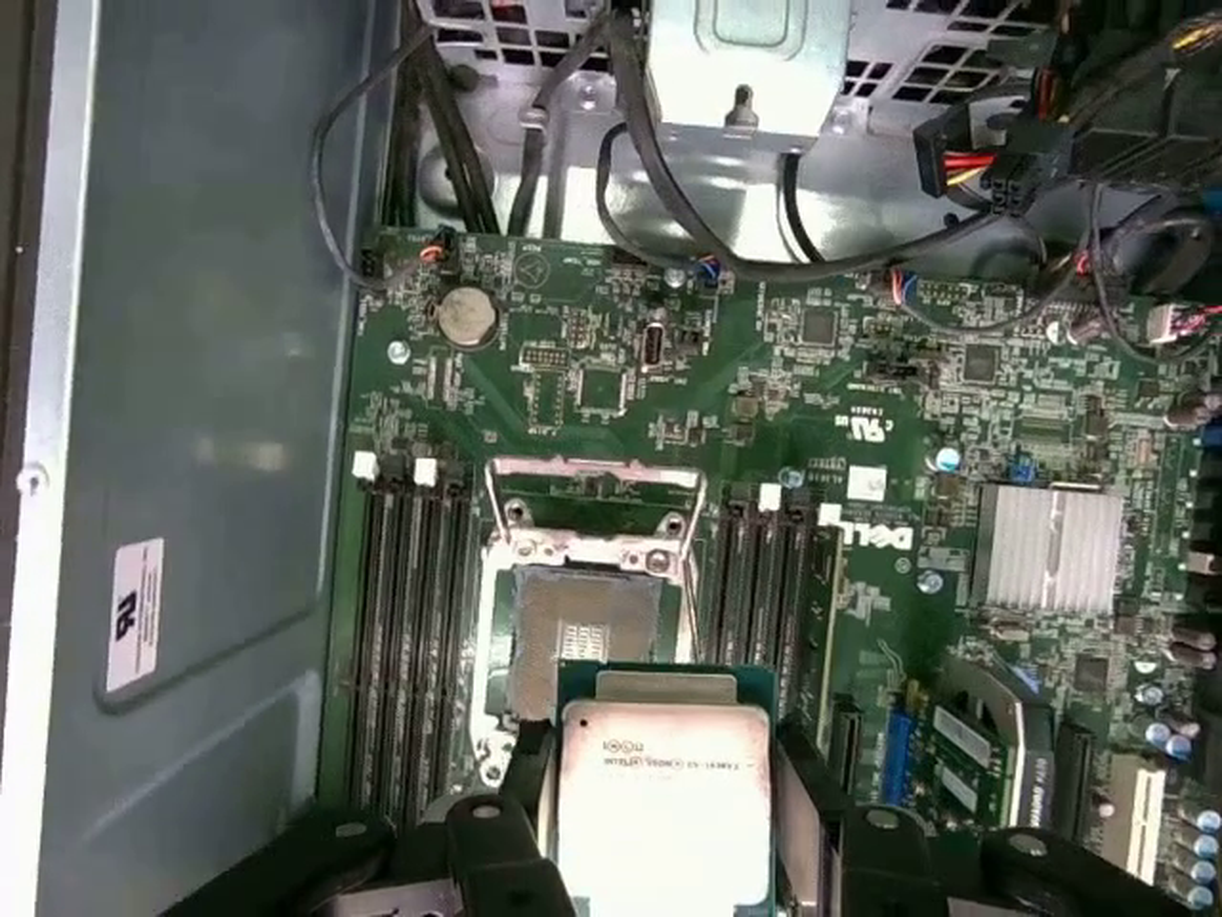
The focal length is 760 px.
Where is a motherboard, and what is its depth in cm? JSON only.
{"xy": [613, 457], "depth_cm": 26.6}
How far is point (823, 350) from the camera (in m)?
0.265
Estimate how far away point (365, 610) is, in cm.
26.6
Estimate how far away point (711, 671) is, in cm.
15.9
